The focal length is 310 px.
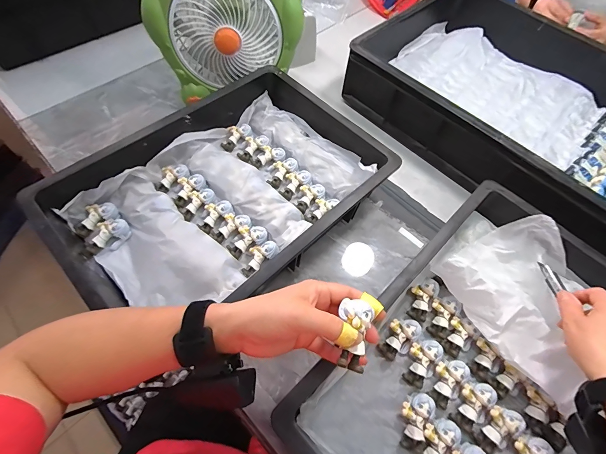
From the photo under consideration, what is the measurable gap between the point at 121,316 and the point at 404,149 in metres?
0.528

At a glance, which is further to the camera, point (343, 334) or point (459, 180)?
point (459, 180)

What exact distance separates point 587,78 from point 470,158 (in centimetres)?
36.5

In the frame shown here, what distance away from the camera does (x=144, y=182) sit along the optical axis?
514 millimetres

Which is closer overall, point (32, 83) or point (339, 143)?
point (339, 143)

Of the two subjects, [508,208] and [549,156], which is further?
[549,156]

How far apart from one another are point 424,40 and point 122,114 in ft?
2.284

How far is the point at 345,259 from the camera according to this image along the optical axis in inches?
19.23

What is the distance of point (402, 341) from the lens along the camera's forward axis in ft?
1.335

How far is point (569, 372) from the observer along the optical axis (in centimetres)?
36.6

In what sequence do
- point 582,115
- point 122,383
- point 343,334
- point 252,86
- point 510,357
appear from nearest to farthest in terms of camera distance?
point 343,334, point 122,383, point 510,357, point 252,86, point 582,115

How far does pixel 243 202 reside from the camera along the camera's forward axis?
0.498 m

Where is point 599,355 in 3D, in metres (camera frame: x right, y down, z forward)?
(0.290, 0.126, 0.303)

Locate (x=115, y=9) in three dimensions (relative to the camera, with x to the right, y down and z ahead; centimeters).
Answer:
(-54.4, -63.2, 89.6)

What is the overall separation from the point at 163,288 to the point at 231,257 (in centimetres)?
9.8

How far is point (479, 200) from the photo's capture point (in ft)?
1.440

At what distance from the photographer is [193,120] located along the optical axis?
0.517 m

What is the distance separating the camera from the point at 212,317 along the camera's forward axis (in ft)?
0.878

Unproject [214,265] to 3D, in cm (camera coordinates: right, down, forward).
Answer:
(-12.2, 5.3, 42.6)

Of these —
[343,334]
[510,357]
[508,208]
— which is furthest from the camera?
[508,208]

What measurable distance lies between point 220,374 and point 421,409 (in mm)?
248

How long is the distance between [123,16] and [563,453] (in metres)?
1.377

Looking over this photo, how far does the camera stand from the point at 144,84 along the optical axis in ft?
2.318
